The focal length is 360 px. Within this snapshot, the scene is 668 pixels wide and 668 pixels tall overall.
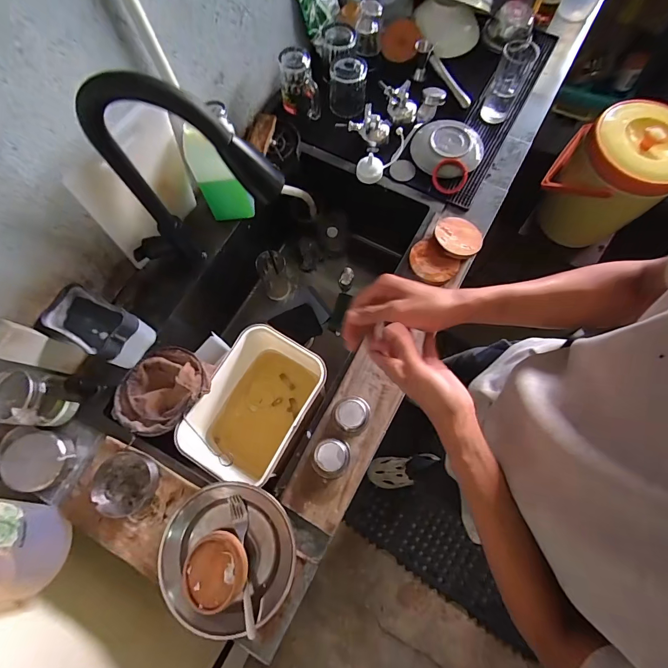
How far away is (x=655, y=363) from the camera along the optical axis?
28.6cm

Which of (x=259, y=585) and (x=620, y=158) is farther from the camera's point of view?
(x=620, y=158)

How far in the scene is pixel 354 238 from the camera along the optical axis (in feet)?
3.33

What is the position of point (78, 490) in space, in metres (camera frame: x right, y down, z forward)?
(-0.439, 0.269, 0.607)

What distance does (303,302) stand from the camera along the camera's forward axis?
3.097ft

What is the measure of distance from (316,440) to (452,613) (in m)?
1.25

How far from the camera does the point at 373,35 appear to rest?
35.08 inches

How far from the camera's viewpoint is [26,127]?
18.76 inches

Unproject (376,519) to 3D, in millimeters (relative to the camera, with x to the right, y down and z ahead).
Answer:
(176, 775, 1481)

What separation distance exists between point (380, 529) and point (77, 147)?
1.55 m

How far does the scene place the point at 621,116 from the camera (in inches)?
45.09

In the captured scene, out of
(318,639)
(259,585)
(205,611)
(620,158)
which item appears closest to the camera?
(205,611)

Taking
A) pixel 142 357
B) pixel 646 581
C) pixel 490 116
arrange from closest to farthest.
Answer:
pixel 646 581, pixel 142 357, pixel 490 116

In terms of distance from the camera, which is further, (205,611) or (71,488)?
(71,488)

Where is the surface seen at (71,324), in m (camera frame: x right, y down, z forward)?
(-0.449, -0.016, 0.609)

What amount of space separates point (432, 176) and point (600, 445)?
68.6cm

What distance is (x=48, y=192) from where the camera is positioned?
0.53 meters

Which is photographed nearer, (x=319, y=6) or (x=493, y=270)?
(x=319, y=6)

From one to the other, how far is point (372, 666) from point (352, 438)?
129.4 cm

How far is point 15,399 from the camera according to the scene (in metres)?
0.62

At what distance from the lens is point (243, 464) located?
789mm

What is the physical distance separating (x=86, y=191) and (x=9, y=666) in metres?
0.66

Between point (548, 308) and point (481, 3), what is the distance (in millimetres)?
911
